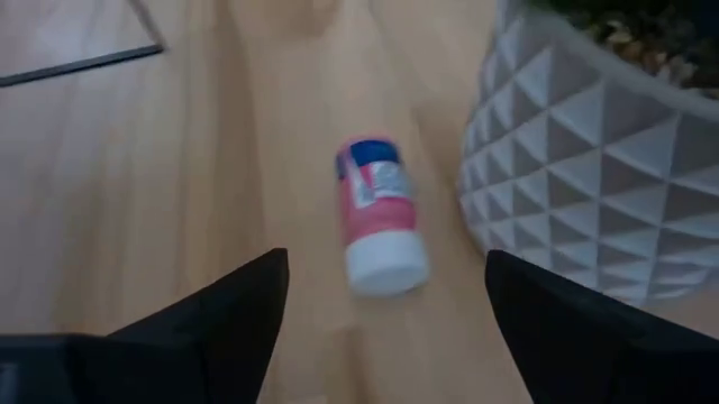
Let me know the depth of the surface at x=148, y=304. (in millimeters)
197 mm
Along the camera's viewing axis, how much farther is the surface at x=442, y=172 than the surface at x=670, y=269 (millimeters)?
109 mm
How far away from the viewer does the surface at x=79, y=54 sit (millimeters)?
321 mm
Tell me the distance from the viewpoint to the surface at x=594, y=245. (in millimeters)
123 mm
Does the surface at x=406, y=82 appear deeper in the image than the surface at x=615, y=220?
yes
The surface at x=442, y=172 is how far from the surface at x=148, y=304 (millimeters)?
186 mm
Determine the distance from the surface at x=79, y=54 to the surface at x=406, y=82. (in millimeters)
292 mm
